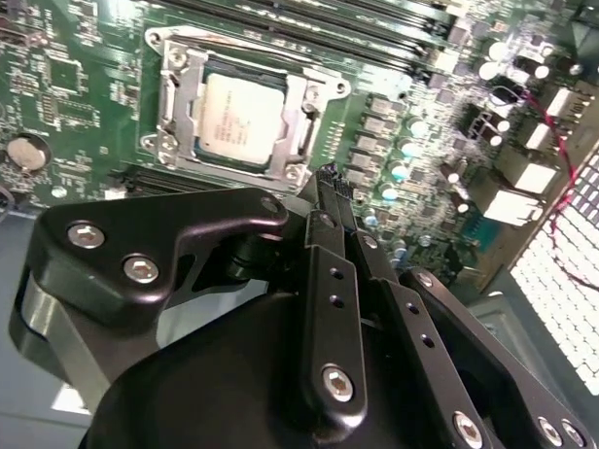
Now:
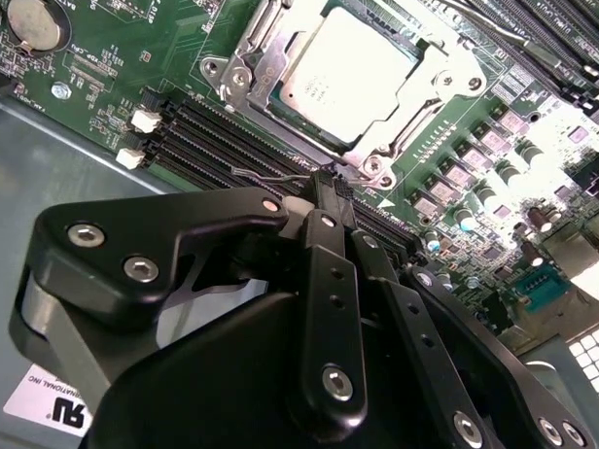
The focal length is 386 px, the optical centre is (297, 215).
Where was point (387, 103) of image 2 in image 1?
[278, 125]
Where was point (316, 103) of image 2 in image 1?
[227, 144]
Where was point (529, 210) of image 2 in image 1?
[439, 167]
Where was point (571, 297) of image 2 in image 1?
[504, 229]
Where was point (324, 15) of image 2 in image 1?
[205, 82]
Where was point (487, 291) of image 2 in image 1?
[443, 244]
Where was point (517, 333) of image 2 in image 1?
[471, 273]
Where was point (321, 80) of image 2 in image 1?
[223, 126]
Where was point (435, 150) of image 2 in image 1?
[337, 145]
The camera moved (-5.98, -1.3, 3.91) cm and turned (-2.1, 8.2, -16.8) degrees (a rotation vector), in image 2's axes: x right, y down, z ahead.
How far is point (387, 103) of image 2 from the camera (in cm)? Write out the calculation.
Match in image 1: (278, 125)
Lens distortion: small
Corrected for the turn = (278, 125) rotated by (2.1, -8.2, 16.8) degrees = (252, 99)
Disparity in x = 252 − 387 = -135 px
Pixels from centre = 252 − 297 = -45 px
Depth = (focal length × move right − pixels from centre × move ahead) / disparity = (386 × (-5.98) − (-45) × 3.91) / (-135) = (-2308.28 − (-175.95)) / (-135) = -2132.33 / (-135) = 15.8 cm
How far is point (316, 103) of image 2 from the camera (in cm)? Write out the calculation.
Match in image 1: (227, 144)
Lens distortion: small
Corrected for the turn = (227, 144) rotated by (2.1, -8.2, 16.8) degrees = (195, 101)
Disparity in x = 195 − 316 = -121 px
Pixels from centre = 195 − 297 = -102 px
Depth = (focal length × move right − pixels from centre × move ahead) / disparity = (386 × (-5.98) − (-102) × 3.91) / (-121) = (-2308.28 − (-398.82)) / (-121) = -1909.46 / (-121) = 15.8 cm
